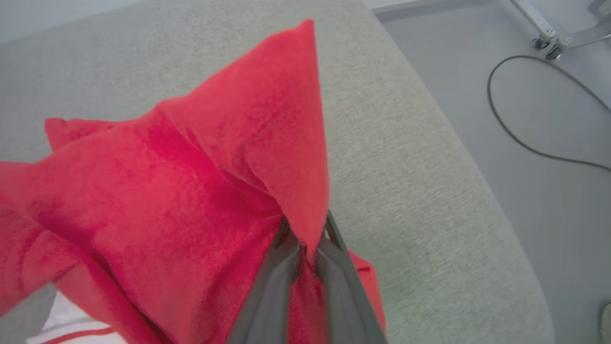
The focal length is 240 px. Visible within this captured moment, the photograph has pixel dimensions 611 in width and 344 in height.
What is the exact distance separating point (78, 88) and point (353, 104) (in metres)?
0.245

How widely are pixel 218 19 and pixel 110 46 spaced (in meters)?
0.111

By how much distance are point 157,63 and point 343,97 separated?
17.5 centimetres

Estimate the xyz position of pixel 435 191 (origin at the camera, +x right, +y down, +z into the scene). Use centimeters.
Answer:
(10.0, 1.7, 18.1)

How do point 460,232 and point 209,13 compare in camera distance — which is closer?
point 460,232

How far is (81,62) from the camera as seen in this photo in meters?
0.217

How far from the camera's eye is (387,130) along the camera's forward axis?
0.198 metres

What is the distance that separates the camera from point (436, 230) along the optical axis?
17.1cm

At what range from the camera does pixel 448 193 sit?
181 millimetres

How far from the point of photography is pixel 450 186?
0.598 ft

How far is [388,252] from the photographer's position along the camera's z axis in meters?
0.165

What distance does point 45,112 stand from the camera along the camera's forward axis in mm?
190

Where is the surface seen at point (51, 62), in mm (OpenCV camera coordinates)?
(-252, -105, 219)

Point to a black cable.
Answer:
(503, 125)

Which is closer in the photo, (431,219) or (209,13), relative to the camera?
(431,219)

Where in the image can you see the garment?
(200, 182)

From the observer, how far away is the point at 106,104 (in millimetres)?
195

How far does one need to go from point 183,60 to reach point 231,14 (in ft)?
0.265
